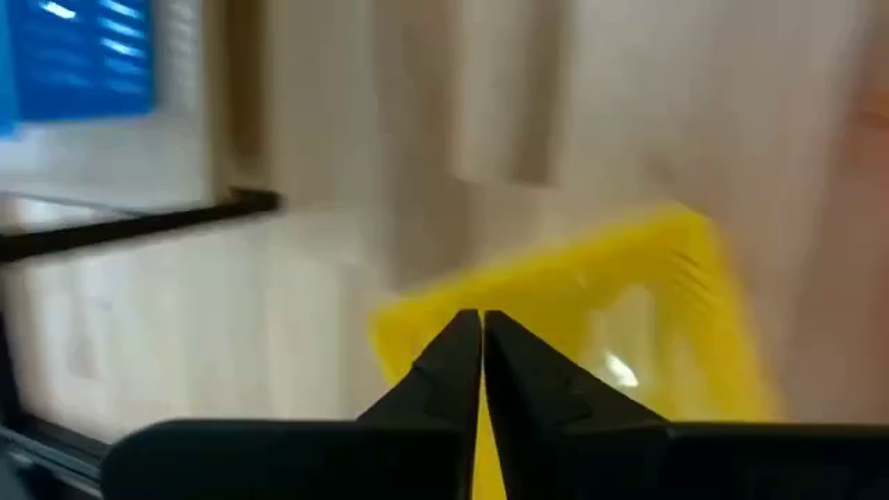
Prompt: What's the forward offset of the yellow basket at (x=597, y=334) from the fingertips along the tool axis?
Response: roughly 2.9 inches

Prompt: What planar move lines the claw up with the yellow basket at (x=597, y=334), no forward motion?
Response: right 2.1 inches, down 1.7 inches

